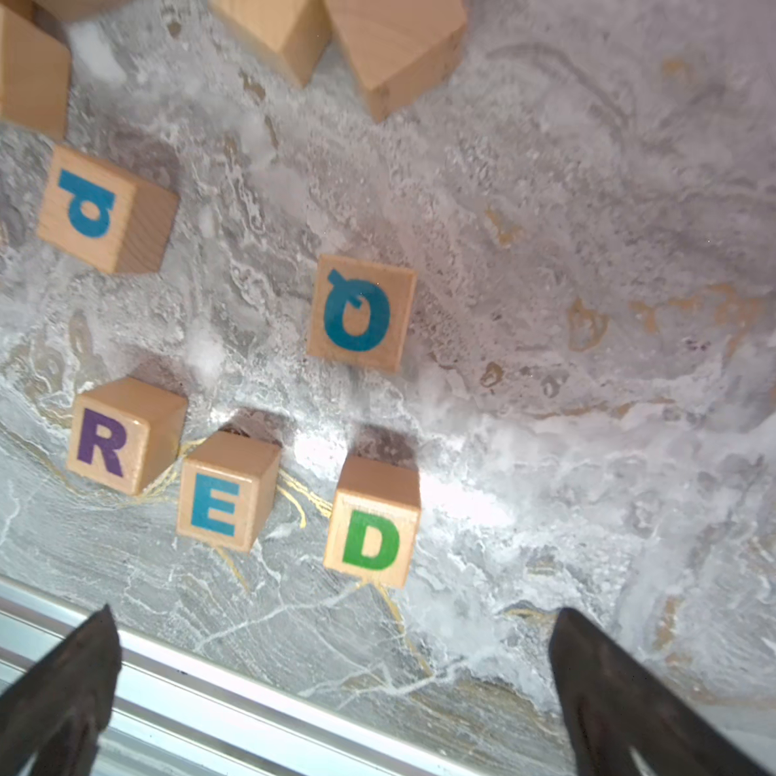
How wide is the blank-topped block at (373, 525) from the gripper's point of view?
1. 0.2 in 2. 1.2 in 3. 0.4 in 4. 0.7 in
2
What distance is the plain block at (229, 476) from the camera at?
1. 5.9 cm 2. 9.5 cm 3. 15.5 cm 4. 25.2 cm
3
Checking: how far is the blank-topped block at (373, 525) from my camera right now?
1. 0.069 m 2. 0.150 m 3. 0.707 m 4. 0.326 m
2
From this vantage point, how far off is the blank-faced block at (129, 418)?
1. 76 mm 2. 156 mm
2
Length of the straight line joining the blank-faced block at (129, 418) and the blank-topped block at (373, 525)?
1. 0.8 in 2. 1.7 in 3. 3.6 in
3
